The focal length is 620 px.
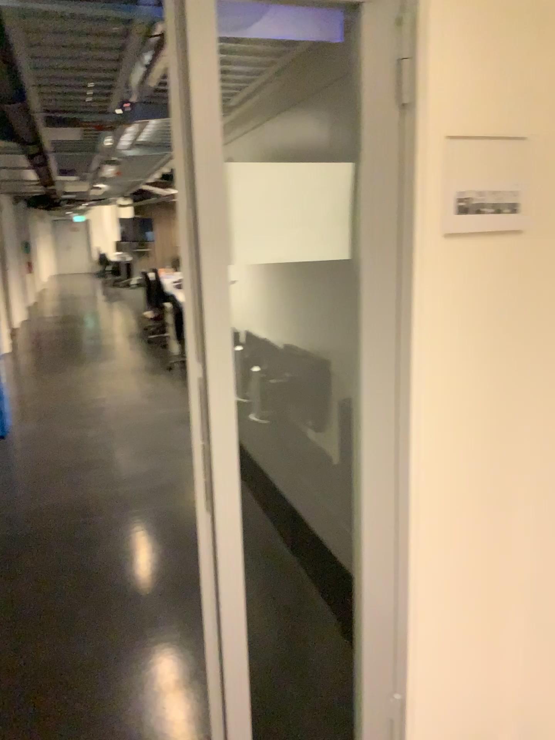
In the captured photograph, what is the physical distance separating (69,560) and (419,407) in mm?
2100

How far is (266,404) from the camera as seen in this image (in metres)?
3.00

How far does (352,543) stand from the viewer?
1.55 m

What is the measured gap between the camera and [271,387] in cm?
299

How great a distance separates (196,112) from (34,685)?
196cm

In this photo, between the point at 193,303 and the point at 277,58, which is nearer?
the point at 193,303

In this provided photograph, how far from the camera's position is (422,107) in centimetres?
135

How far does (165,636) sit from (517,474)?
59.9 inches

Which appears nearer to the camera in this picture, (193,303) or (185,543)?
(193,303)

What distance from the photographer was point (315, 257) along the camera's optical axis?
1399 mm

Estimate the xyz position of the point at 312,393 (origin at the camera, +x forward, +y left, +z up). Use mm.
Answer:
(2783, -161, -141)

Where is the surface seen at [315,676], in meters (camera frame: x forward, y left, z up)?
(2.15, -0.13, -1.09)

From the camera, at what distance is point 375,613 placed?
1.60 m

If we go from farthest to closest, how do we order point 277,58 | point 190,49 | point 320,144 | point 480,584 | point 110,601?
point 320,144 > point 110,601 > point 277,58 > point 480,584 > point 190,49

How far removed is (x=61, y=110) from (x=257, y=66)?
3.32ft

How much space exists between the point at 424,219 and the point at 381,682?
3.90 ft

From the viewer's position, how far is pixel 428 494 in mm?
1568

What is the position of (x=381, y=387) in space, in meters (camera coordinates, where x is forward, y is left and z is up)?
(1.51, -0.26, -0.06)

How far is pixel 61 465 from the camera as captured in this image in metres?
4.04

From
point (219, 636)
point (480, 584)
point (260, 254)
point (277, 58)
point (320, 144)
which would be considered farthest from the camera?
point (320, 144)

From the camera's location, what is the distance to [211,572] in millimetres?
1474

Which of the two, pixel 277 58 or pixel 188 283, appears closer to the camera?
pixel 188 283

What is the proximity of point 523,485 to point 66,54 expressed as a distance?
198cm
